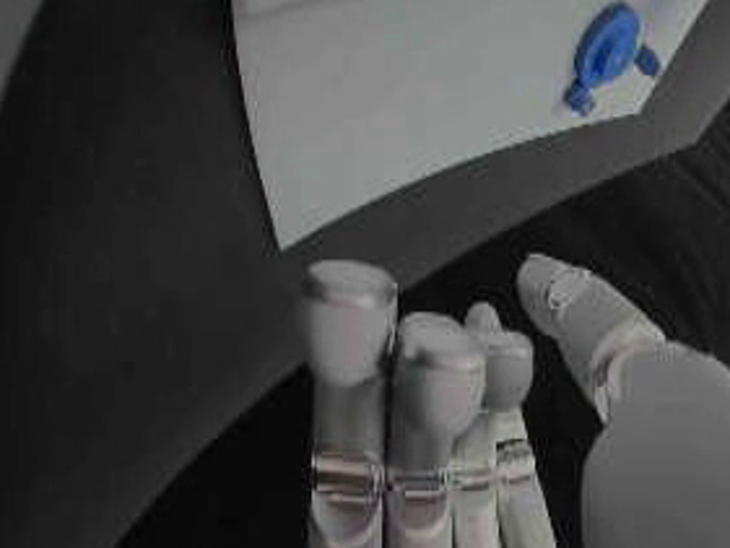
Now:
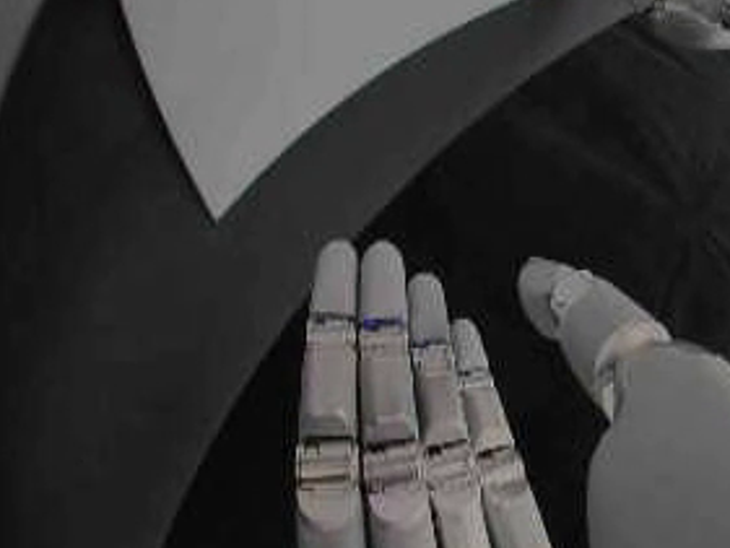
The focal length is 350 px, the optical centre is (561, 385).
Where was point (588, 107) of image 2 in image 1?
[627, 229]
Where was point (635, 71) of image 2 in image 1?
[675, 202]
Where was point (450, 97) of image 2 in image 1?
[495, 204]
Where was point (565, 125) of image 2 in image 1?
[602, 242]
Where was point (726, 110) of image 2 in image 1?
out of view
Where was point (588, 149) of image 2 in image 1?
[621, 269]
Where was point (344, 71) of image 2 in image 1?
[405, 167]
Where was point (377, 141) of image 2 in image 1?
[425, 228]
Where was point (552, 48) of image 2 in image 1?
[594, 173]
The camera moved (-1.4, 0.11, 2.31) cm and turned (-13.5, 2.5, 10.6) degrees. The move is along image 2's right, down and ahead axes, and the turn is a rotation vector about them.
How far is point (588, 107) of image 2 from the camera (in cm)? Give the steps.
In image 1: (627, 229)
Lens distortion: too large to triangulate
Depth by eye ≈ 88.3 cm
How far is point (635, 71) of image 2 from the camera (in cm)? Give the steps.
In image 1: (675, 202)
Lens distortion: too large to triangulate
Depth by eye ≈ 100.3 cm
